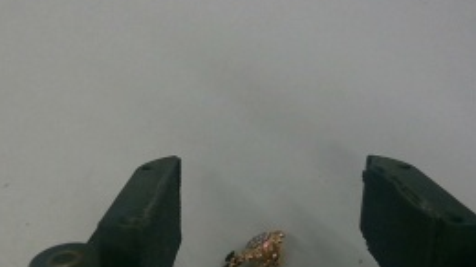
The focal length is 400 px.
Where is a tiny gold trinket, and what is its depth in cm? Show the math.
Position in the image: (259, 255)
Edge pixels: (227, 254), (280, 251)
Size in the image = sqrt((280 - 227)**2 + (254 - 251)**2) = 53 px
Actual size ~ 1.6 cm
Depth = focal length * actual size / size in the image = 400 * 1.6 / 53 = 12.1 cm
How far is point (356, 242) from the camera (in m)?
0.124
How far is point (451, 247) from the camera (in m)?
0.068
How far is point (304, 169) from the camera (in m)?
0.133
